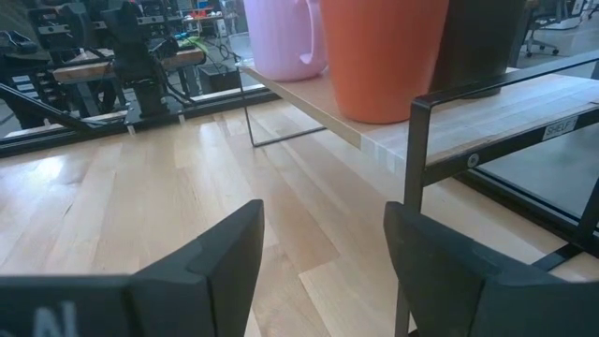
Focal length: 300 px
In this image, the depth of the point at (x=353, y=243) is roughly 30.4 centimeters.
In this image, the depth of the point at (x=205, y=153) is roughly 52.8 centimeters.
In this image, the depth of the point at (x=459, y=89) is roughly 14.2 centimeters.
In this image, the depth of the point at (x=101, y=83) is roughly 187.3 centimeters.
